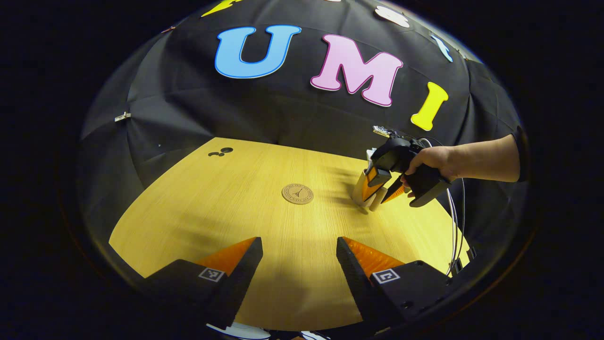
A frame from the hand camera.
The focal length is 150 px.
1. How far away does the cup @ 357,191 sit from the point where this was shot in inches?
17
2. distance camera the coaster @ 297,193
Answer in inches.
17
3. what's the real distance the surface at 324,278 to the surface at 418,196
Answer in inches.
9
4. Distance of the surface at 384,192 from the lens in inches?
14
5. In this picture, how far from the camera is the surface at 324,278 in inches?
8
